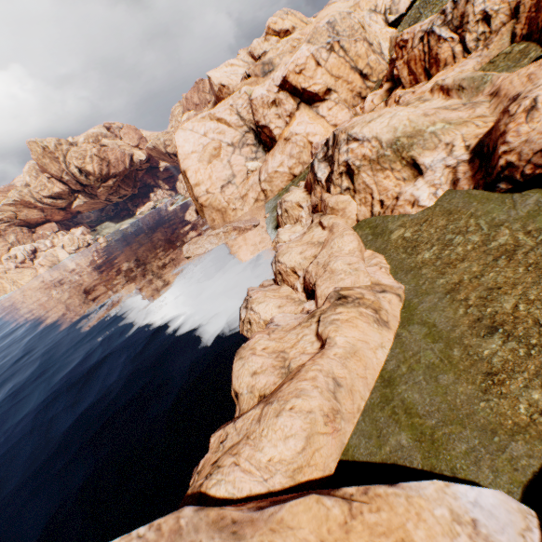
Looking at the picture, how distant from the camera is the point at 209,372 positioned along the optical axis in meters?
21.8

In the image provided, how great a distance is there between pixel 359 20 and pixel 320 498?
73.4m

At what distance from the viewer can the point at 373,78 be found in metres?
56.0

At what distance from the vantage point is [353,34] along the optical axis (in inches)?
2139

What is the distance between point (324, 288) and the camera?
1868 cm

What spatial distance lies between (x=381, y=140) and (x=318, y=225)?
8.49 meters

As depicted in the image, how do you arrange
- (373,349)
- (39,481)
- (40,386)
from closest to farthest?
(373,349)
(39,481)
(40,386)

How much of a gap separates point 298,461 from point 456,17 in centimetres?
5142

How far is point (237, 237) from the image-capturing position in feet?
151

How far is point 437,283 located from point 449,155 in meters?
10.5

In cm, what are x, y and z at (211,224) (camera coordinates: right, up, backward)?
(-1215, 957, -6068)

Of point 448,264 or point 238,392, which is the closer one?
point 238,392

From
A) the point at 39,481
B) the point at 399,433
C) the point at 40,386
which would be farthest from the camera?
the point at 40,386

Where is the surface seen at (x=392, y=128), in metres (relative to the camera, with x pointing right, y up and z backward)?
(9.56, 11.23, -23.24)

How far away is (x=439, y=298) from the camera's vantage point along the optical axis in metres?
15.0

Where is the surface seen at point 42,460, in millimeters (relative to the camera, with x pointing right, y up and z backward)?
(-16594, -13693, -21868)

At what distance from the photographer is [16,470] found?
72.9 ft

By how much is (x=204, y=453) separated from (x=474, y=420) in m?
12.9

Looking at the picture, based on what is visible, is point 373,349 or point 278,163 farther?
point 278,163

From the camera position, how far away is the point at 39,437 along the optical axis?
2450 cm

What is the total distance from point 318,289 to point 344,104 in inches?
1896

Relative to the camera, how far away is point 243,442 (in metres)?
10.1

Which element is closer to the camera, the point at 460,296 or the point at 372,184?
the point at 460,296
